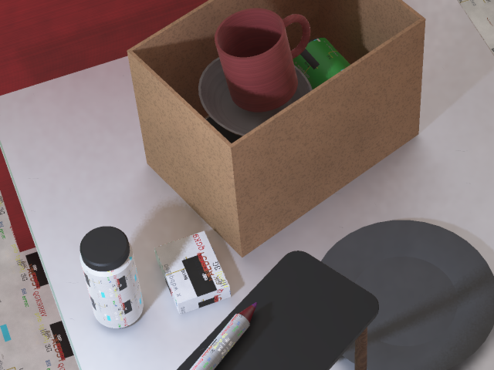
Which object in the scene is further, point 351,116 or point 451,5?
point 451,5

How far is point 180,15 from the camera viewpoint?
2.431 m

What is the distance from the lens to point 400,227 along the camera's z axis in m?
1.834

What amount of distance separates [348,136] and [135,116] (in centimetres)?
32.4

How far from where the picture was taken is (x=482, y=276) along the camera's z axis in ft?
5.853

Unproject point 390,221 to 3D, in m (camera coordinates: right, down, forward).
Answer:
(0.180, 0.046, 1.839)

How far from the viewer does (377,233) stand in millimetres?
1831

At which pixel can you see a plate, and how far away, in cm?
(417, 294), 178.5 cm

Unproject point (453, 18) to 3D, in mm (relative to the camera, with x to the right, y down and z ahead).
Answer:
(290, -233, 2062)

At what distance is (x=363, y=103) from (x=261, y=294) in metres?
0.364

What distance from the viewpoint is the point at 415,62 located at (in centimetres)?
181.6

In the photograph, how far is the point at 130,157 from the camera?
194.3 cm

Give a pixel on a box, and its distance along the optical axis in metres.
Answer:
(192,272), 1.795 metres

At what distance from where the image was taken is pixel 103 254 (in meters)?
1.682

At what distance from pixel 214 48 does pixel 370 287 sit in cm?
36.3

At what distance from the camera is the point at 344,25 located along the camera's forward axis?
6.335 feet

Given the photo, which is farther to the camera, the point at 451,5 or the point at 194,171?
the point at 451,5

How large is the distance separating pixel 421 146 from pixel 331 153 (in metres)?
0.165
